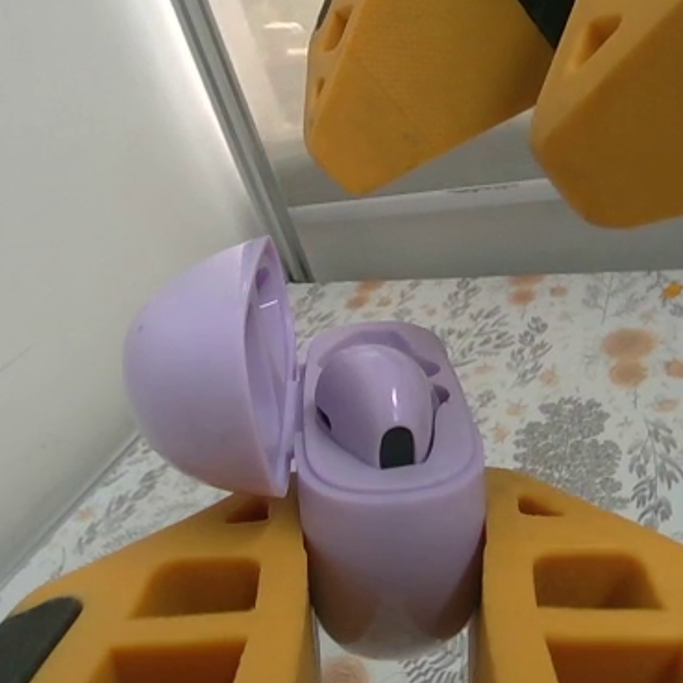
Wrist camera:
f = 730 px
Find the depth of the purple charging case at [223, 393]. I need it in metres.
0.070 metres
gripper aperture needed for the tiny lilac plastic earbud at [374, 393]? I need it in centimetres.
1.3 centimetres
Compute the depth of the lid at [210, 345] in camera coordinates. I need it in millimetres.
72 millimetres
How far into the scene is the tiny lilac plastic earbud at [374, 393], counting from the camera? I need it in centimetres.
7.6 centimetres
